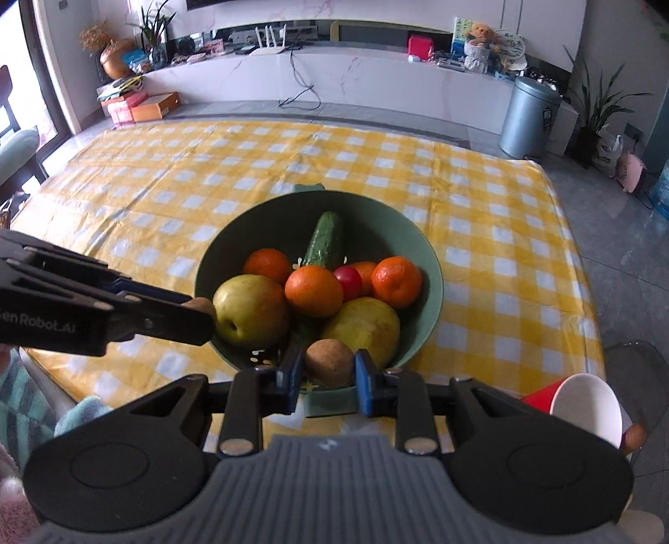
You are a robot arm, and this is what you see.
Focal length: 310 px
How far from the camera would you say the point at (355, 19) is?
About 52.3 inches
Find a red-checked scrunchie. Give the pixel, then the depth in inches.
Not in frame
Where along the depth axis is the red paper cup, counting from the camera?
About 6.3 inches
How far into the scene is the point at (197, 39), counting from the camera?
About 62.8 inches
Find the green bowl and give the pixel.
(431, 268)
Where in the image can you see a small red fruit?
(349, 280)
closer one? the grey bin / the point at (352, 366)
The point at (352, 366)
